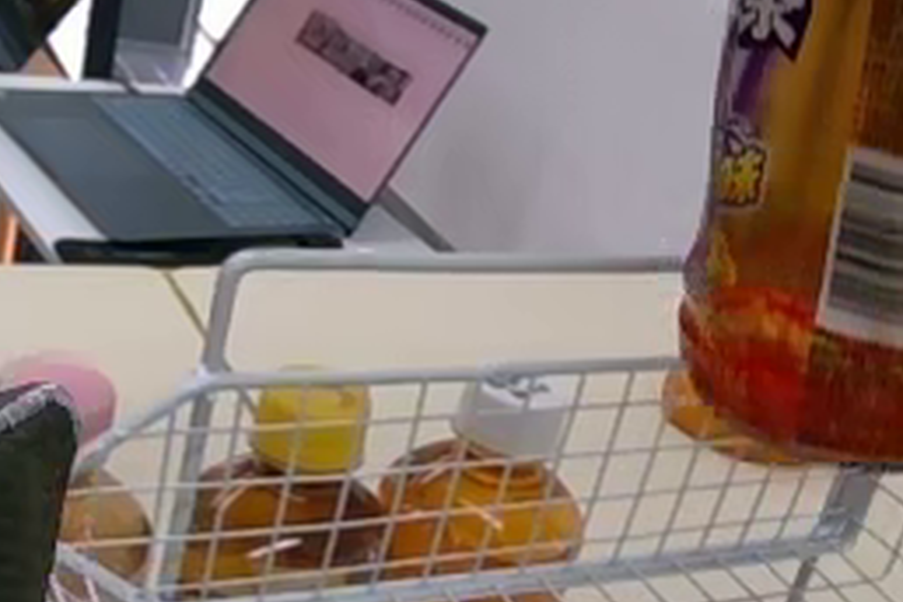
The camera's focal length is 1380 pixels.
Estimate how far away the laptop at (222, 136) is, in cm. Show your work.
True size ≈ 36.4 cm
Opposite edges: (80, 209), (460, 15)
Apparent size = sqrt((460 - 80)^2 + (209 - 15)^2) = 427 px
Distance from the camera = focal length * true size / apparent size = 1380 * 36.4 / 427 = 117.6 cm
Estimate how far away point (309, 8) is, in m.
1.273
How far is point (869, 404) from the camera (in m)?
0.247
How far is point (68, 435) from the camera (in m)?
0.100
